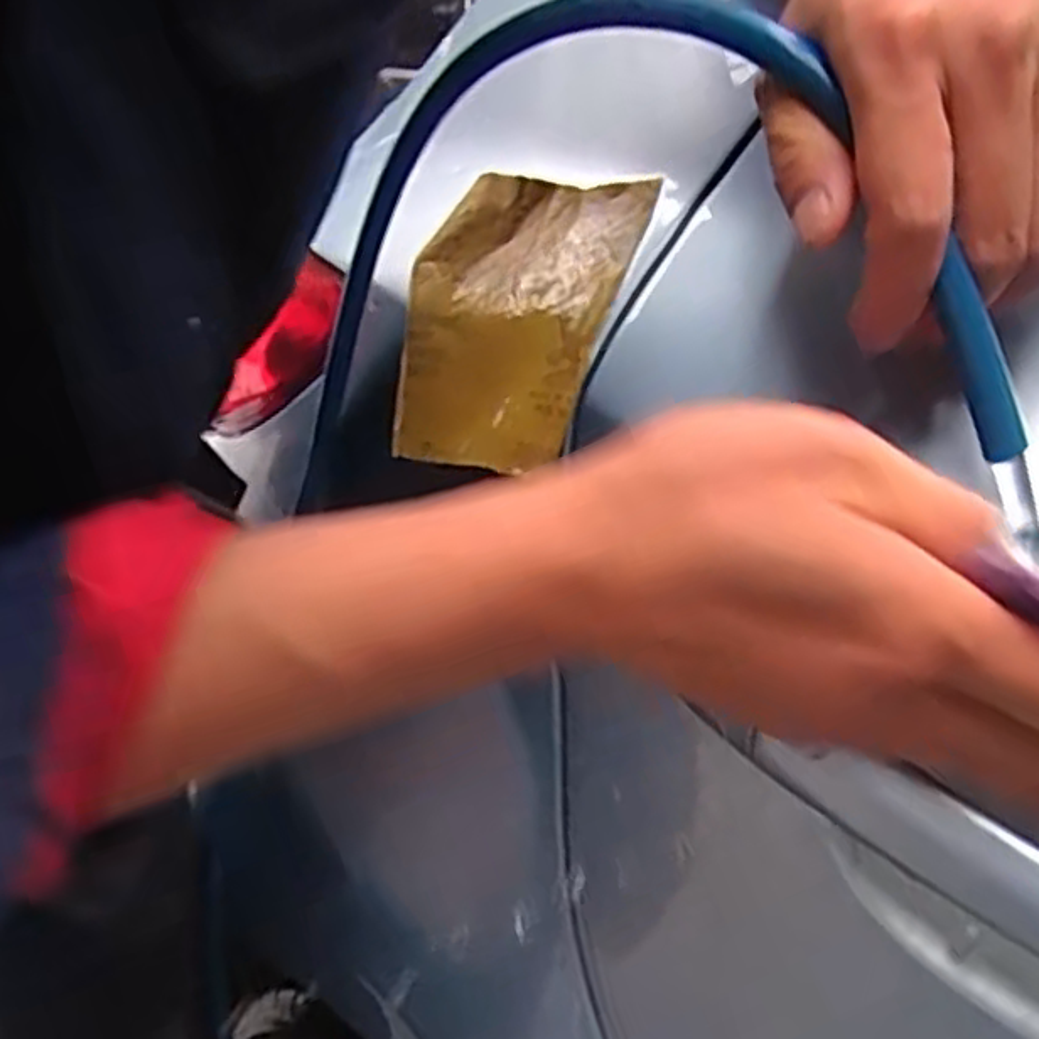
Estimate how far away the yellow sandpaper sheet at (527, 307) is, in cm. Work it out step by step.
Endpoints: (553, 182), (444, 465)
True span: about 13.0 cm
Span in pixels = sqrt((553 - 444)^2 + (465 - 182)^2) = 303 px
Focal length: about 1000 px
Depth = focal length * true span / span in pixels = 1000 * 13.0 / 303 = 42.9 cm
